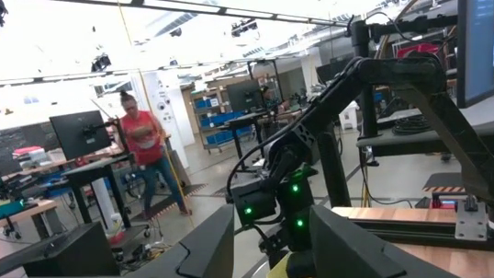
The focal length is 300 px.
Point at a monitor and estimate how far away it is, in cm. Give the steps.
Location: (79, 128)
Edge pixels: (74, 114), (88, 153)
Size in the image = sqrt((88 - 74)**2 + (153 - 114)**2) = 41 px
Actual size ~ 40.2 cm
Distance from the camera = focal length * actual size / size in the image = 300 * 40.2 / 41 = 294.1 cm
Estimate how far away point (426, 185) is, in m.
2.715
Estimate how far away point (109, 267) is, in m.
2.509
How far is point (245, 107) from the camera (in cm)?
479.6
